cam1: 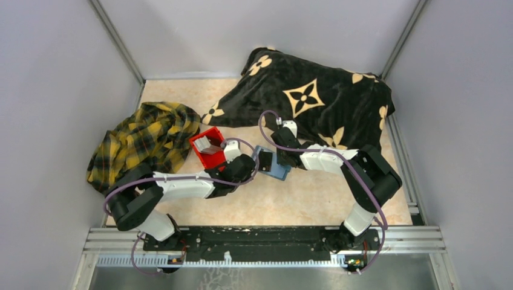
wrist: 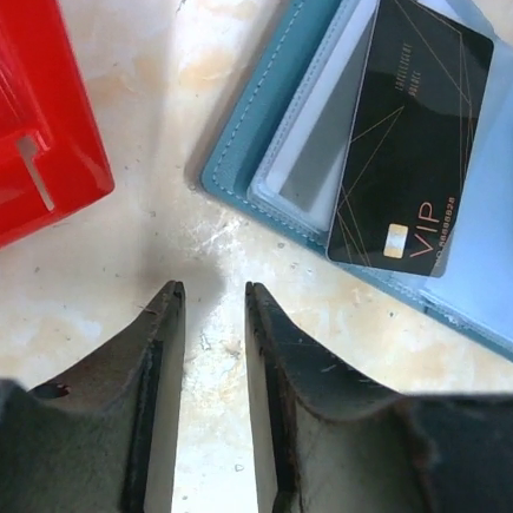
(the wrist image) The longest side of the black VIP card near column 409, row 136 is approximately 3.4 in.
